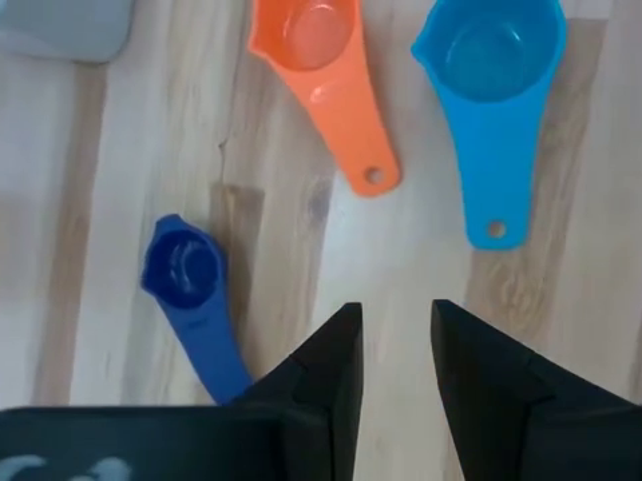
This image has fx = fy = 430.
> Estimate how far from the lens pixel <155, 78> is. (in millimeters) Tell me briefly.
Relative to the camera, pixel <155, 78> sits at a depth of 299 millimetres.
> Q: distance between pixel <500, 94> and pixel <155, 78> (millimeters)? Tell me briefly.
The Euclidean distance from pixel <500, 94> to pixel <155, 78> measures 221 millimetres.
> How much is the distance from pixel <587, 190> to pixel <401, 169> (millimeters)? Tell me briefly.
Pixel <587, 190> and pixel <401, 169> are 99 millimetres apart.
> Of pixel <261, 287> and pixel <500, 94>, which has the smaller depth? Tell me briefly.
Of pixel <261, 287> and pixel <500, 94>, the lower depth value goes to pixel <500, 94>.
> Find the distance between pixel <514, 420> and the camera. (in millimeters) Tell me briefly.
Pixel <514, 420> lies at roughly 60 millimetres from the camera.
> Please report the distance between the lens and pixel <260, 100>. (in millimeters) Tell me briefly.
The estimated depth of pixel <260, 100> from the camera is 275 millimetres.
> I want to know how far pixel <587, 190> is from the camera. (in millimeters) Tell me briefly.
The z-distance from the camera to pixel <587, 190> is 215 millimetres.
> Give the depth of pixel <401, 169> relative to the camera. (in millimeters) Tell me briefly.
The z-distance from the camera to pixel <401, 169> is 247 millimetres.
